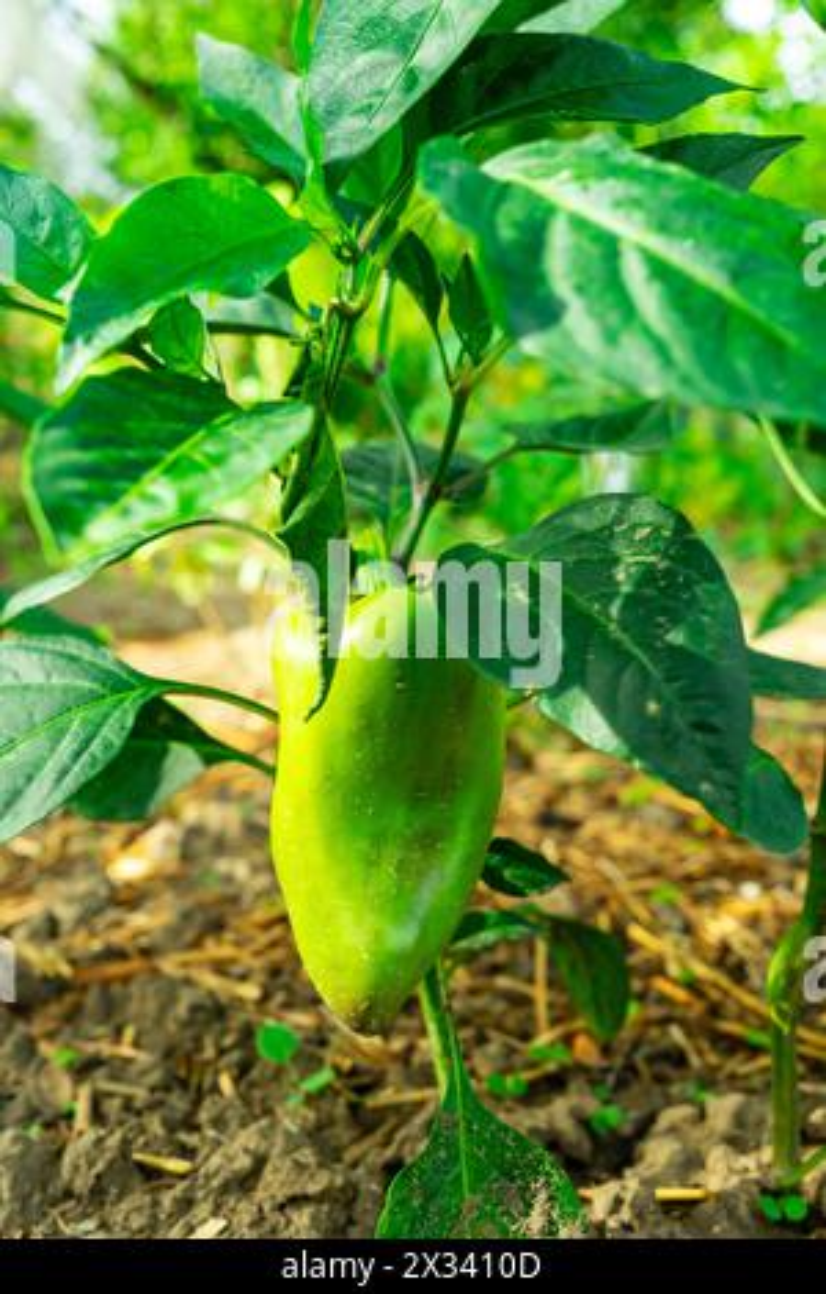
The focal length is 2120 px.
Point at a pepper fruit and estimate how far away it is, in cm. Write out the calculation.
Location: (384, 802)
Edges: (362, 1028), (400, 587)
Size in pixels = √((400 − 362)² + (1028 − 587)²) = 443 px
Real size ≈ 11.0 cm
Depth = focal length × real size / size in pixels = 2120 × 11.0 / 443 = 52.6 cm
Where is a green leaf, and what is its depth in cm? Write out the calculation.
Location: (640, 645)
Edges: (563, 510), (758, 841)
Size in pixels = √((758 − 563)² + (841 − 510)²) = 384 px
Real size ≈ 9.0 cm
Depth = focal length × real size / size in pixels = 2120 × 9.0 / 384 = 49.7 cm
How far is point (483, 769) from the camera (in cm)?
53.7
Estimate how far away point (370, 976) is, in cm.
52.9
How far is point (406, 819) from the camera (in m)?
0.526
